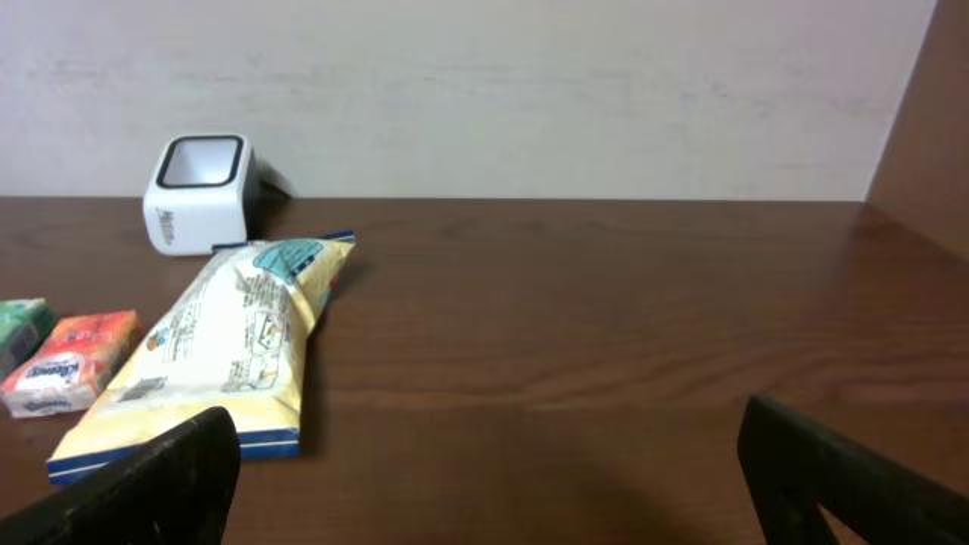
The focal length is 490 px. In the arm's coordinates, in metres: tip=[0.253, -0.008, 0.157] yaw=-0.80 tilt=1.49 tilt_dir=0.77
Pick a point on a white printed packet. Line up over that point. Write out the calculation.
White printed packet: at (220, 355)
Where the gripper would land: below the image
Offset right in the image ≈ -0.161 m
Offset up in the image ≈ 0.173 m
Image right, in the arm's axes = (cos(yaw), sin(yaw)) = (cos(-0.80), sin(-0.80)) = (0.697, -0.717)
Image up, in the arm's axes = (-sin(yaw), cos(yaw)) = (0.717, 0.697)
Move = offset right · image right + offset up · image up = -0.161 · (0.697, -0.717) + 0.173 · (0.717, 0.697) = (0.012, 0.236) m
New position = tip + move = (0.253, -0.008) + (0.012, 0.236) = (0.265, 0.228) m
Distance to move = √(0.012² + 0.236²) = 0.236 m
Already lined up (within 0.02 m)? 0.236 ≥ 0.02, so no
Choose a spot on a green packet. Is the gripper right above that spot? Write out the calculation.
Green packet: at (28, 320)
Where the gripper would land: below the image
Offset right in the image ≈ -0.320 m
Offset up in the image ≈ 0.216 m
Image right, in the arm's axes = (cos(yaw), sin(yaw)) = (cos(-0.80), sin(-0.80)) = (0.697, -0.717)
Image up, in the arm's axes = (-sin(yaw), cos(yaw)) = (0.717, 0.697)
Move = offset right · image right + offset up · image up = -0.320 · (0.697, -0.717) + 0.216 · (0.717, 0.697) = (-0.068, 0.380) m
New position = tip + move = (0.253, -0.008) + (-0.068, 0.380) = (0.185, 0.372) m
Distance to move = √((-0.068)² + 0.380²) = 0.386 m
Lined up (within 0.02 m)? 0.386 ≥ 0.02, so no
